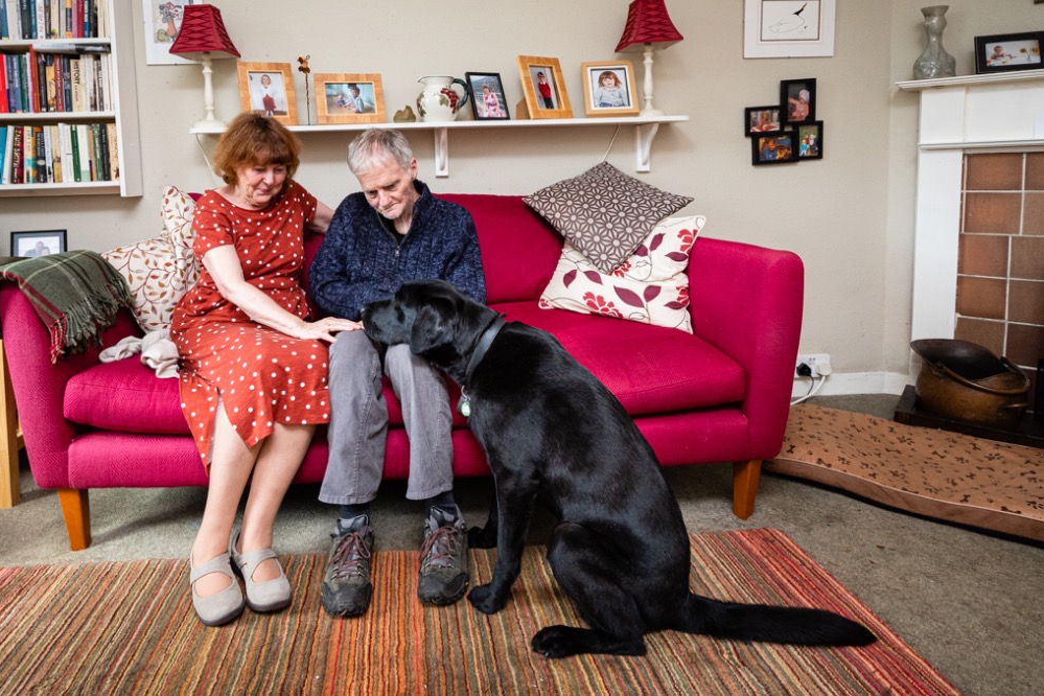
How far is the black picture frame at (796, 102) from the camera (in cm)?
307.2
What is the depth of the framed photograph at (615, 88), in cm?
289.8
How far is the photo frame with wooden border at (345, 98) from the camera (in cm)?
279.9
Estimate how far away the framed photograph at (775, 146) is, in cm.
309.8
